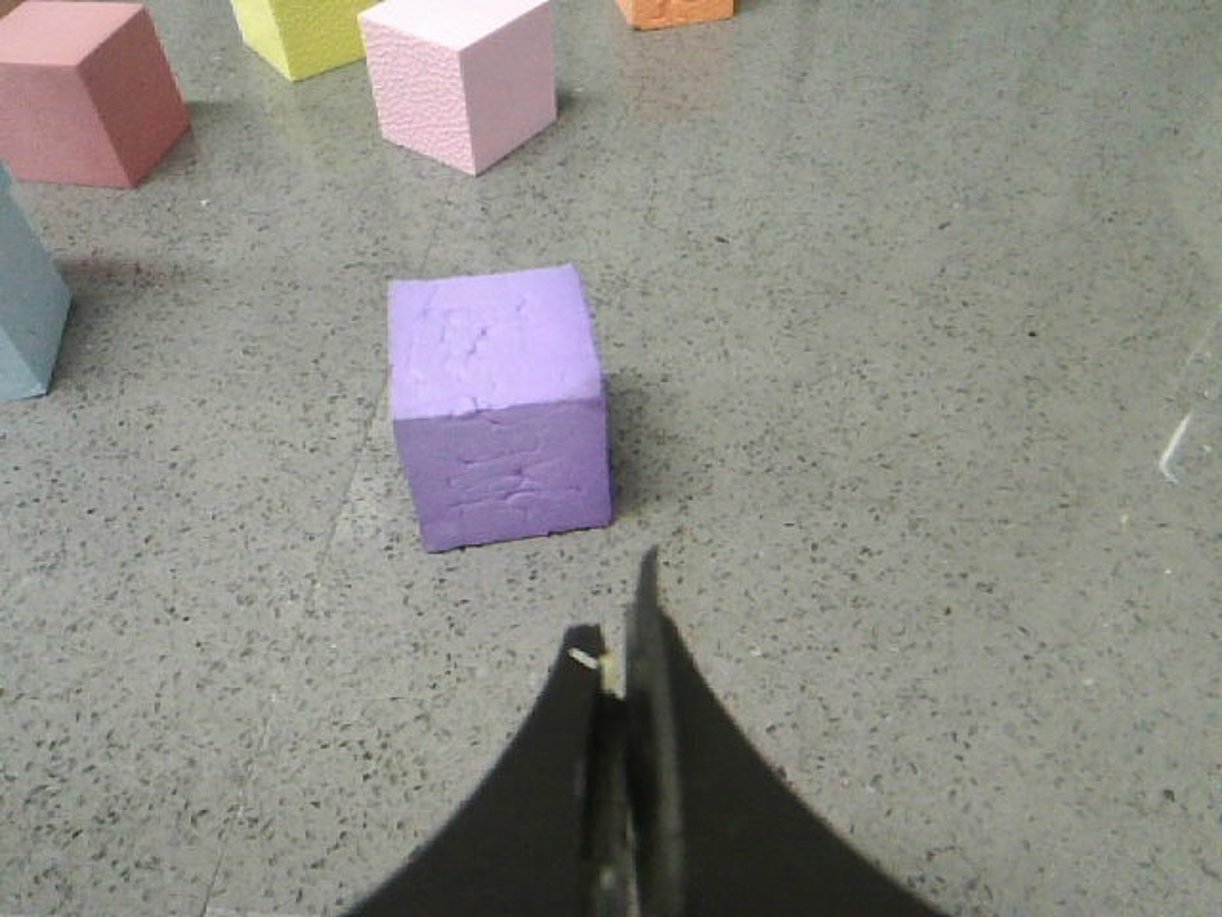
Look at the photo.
Side to side, the width of the purple cube located at [499, 402] is about 6 centimeters.
End to end, the purple cube located at [499, 402] spans about 8 centimeters.
The range from the camera to the purple cube located at [499, 402] is 25 centimeters.
